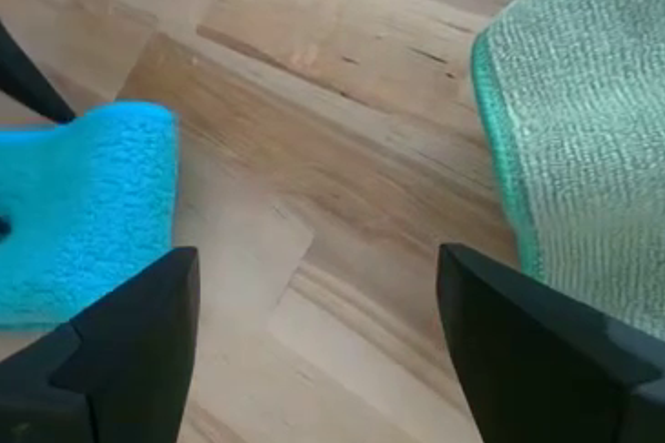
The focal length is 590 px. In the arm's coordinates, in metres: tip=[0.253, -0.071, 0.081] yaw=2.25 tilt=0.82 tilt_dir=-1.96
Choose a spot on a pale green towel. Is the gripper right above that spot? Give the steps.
Pale green towel: at (656, 66)
Spot straight below the gripper: (435, 316)
Offset right in the image ≈ 0.067 m
Offset up in the image ≈ 0.054 m
Image right, in the arm's axes = (cos(yaw), sin(yaw)) = (cos(2.25), sin(2.25)) = (-0.628, 0.778)
Image up, in the arm's axes = (-sin(yaw), cos(yaw)) = (-0.778, -0.628)
Move = offset right × image right + offset up × image up = 0.067 × (-0.628, 0.778) + 0.054 × (-0.778, -0.628) = (-0.084, 0.018) m
Target = tip + move = (0.253, -0.071) + (-0.084, 0.018) = (0.169, -0.053) m
Distance to move = √((-0.084)² + 0.018²) = 0.086 m
Lined up (within 0.02 m)? 0.086 ≥ 0.02, so no
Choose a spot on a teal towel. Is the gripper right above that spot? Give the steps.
Teal towel: at (79, 179)
Spot straight below the gripper: (435, 316)
Offset right in the image ≈ -0.114 m
Offset up in the image ≈ 0.048 m
Image right, in the arm's axes = (cos(yaw), sin(yaw)) = (cos(2.25), sin(2.25)) = (-0.628, 0.778)
Image up, in the arm's axes = (-sin(yaw), cos(yaw)) = (-0.778, -0.628)
Move = offset right × image right + offset up × image up = -0.114 × (-0.628, 0.778) + 0.048 × (-0.778, -0.628) = (0.034, -0.119) m
Target = tip + move = (0.253, -0.071) + (0.034, -0.119) = (0.287, -0.190) m
Distance to move = √(0.034² + (-0.119)²) = 0.124 m
Lined up (within 0.02 m)? 0.124 ≥ 0.02, so no
